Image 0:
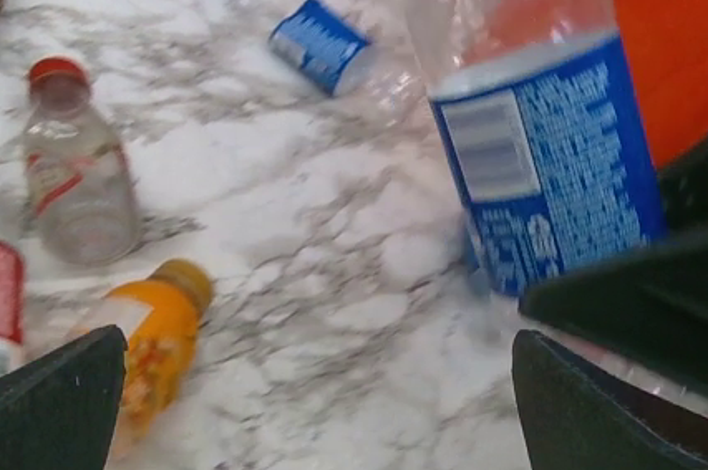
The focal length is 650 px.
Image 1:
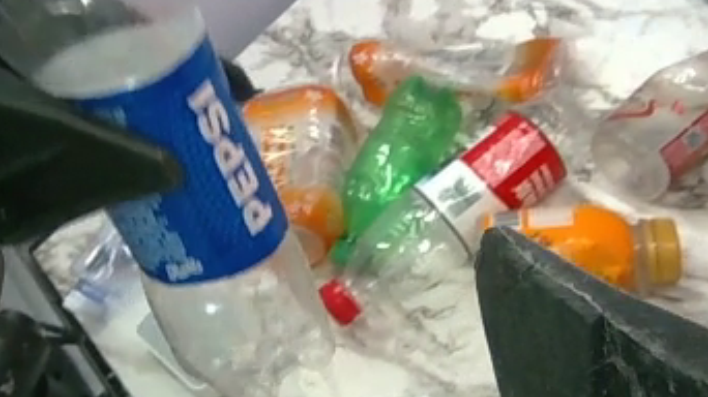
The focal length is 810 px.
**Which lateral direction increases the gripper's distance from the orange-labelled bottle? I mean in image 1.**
left

